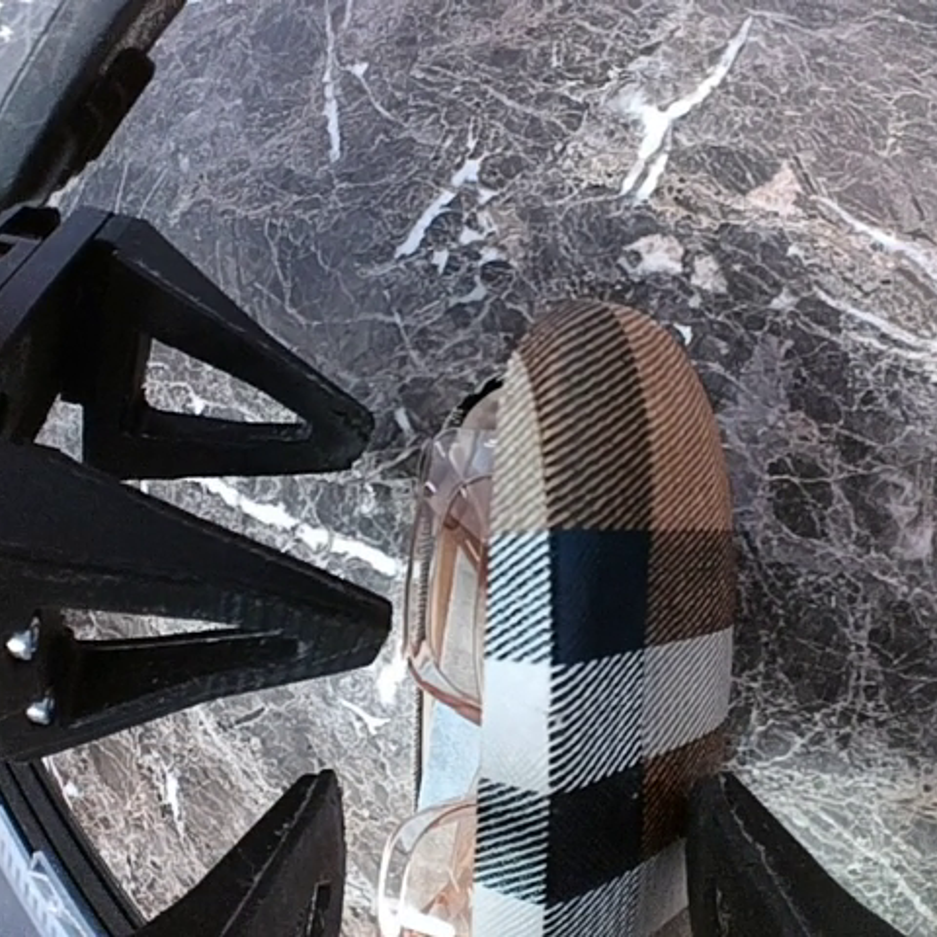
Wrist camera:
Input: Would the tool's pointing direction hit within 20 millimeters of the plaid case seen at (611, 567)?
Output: No.
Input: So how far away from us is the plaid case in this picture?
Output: 79 millimeters.
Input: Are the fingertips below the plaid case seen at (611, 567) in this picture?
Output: Yes.
